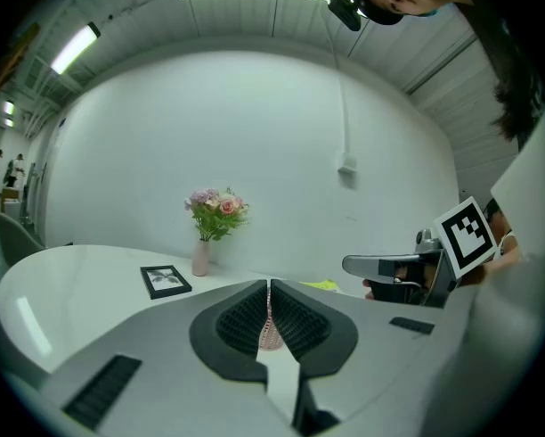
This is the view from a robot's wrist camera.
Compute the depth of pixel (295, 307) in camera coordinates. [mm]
76 millimetres
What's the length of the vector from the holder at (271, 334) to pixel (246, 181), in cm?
54.9 centimetres
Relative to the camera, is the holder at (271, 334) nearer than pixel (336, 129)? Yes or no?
yes
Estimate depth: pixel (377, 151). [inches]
26.9 inches
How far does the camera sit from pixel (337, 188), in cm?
63.6 centimetres
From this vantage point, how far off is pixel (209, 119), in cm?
56.7 centimetres
